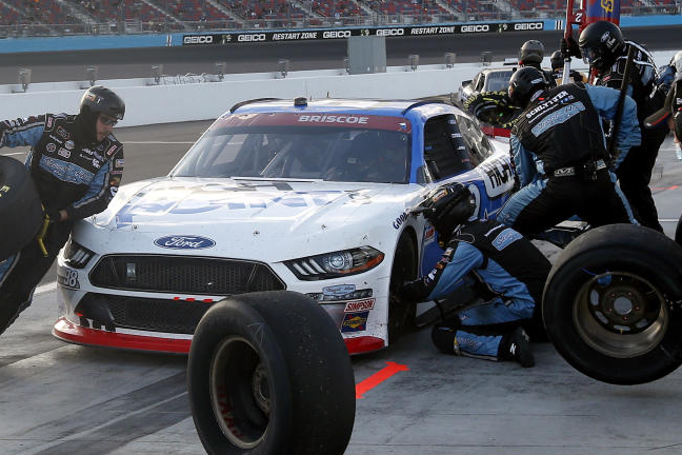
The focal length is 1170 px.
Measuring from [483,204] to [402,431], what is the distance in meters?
3.20

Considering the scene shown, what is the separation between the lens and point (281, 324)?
4.37 metres

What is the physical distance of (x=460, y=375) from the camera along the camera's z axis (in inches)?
243

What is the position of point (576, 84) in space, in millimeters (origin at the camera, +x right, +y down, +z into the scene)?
(1496, -907, 7450)

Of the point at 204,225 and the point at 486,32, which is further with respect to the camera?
the point at 486,32

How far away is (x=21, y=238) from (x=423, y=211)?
2.25m

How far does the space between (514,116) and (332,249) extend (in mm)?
2801

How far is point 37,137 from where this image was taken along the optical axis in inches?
274

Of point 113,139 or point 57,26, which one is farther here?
point 57,26

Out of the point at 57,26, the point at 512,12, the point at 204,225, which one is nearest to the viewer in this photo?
the point at 204,225

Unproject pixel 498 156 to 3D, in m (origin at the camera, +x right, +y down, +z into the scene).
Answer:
(1.21, -0.55, 9.02)

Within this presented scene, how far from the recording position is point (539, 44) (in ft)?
41.6

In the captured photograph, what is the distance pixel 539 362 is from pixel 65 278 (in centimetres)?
269

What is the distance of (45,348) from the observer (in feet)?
23.1

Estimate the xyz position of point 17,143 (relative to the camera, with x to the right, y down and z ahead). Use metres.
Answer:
(-1.90, -0.49, 6.88)

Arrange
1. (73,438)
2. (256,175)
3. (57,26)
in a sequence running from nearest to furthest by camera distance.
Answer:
(73,438) < (256,175) < (57,26)

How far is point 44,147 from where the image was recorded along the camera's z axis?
22.8 ft

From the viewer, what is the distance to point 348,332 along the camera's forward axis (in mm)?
6229

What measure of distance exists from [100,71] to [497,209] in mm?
34280

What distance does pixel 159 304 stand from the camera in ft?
20.6

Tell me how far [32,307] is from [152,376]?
91.2 inches

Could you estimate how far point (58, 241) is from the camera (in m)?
6.89

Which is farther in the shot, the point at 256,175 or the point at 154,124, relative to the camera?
the point at 154,124
